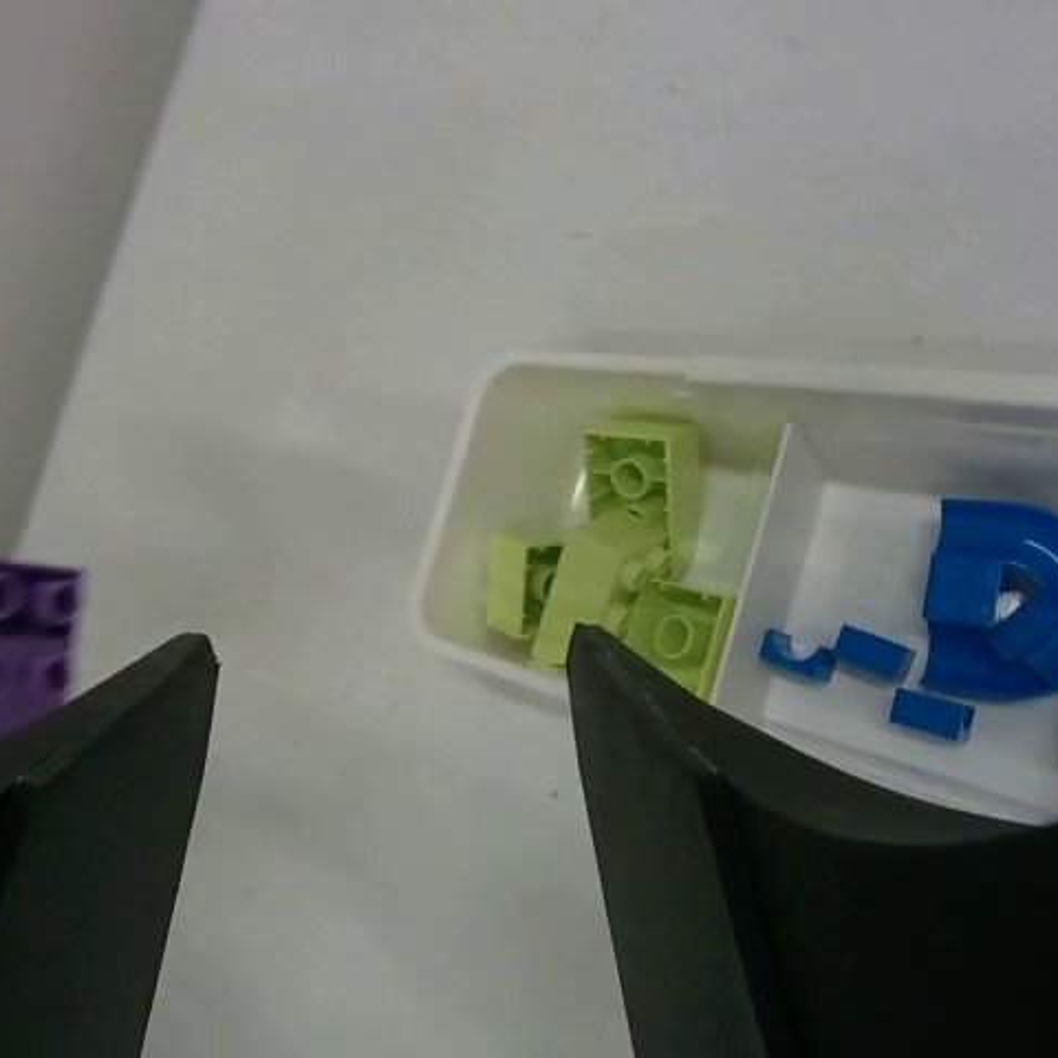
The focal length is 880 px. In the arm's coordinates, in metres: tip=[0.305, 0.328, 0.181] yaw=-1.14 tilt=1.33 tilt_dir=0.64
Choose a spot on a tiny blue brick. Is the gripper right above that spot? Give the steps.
Tiny blue brick: pixel (942, 717)
Going straight down, the gripper lands at: (739, 745)
Offset right in the picture ≈ 0.059 m
Offset up in the picture ≈ -0.001 m
Picture right, in the arm's axes = (cos(yaw), sin(yaw)) = (cos(-1.14), sin(-1.14)) = (0.418, -0.909)
Picture up, in the arm's axes = (-sin(yaw), cos(yaw)) = (0.909, 0.418)
Move = offset right × picture right + offset up × picture up = 0.059 × (0.418, -0.909) + (-0.001) × (0.909, 0.418) = (0.024, -0.054) m
New position = tip + move = (0.305, 0.328) + (0.024, -0.054) = (0.329, 0.274) m
Distance to move = √(0.024² + (-0.054)²) = 0.059 m
Lined up (within 0.02 m)? 0.059 ≥ 0.02, so no
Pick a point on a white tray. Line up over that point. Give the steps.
White tray: pixel (829, 461)
Going straight down, the gripper lands at: (739, 745)
Offset right in the picture ≈ 0.045 m
Offset up in the picture ≈ 0.075 m
Picture right, in the arm's axes = (cos(yaw), sin(yaw)) = (cos(-1.14), sin(-1.14)) = (0.418, -0.909)
Picture up, in the arm's axes = (-sin(yaw), cos(yaw)) = (0.909, 0.418)
Move = offset right × picture right + offset up × picture up = 0.045 × (0.418, -0.909) + 0.075 × (0.909, 0.418) = (0.087, -0.010) m
New position = tip + move = (0.305, 0.328) + (0.087, -0.010) = (0.392, 0.318) m
Distance to move = √(0.087² + (-0.010)²) = 0.088 m
Already lined up (within 0.02 m)? 0.088 ≥ 0.02, so no
